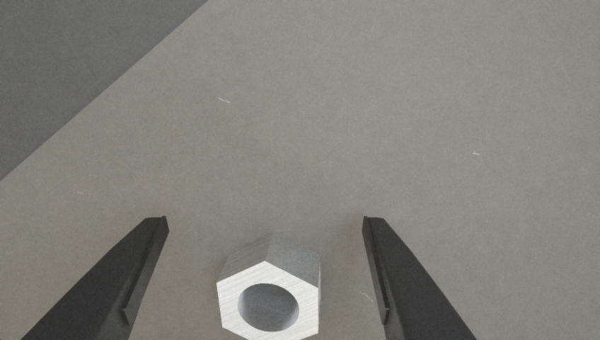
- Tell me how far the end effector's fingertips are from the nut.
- around 5 cm
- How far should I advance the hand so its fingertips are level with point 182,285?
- around 1 cm
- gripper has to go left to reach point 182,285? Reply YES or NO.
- YES
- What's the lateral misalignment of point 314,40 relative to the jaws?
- right 2 cm
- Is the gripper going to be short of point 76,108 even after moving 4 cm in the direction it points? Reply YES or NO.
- NO
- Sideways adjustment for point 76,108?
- left 7 cm
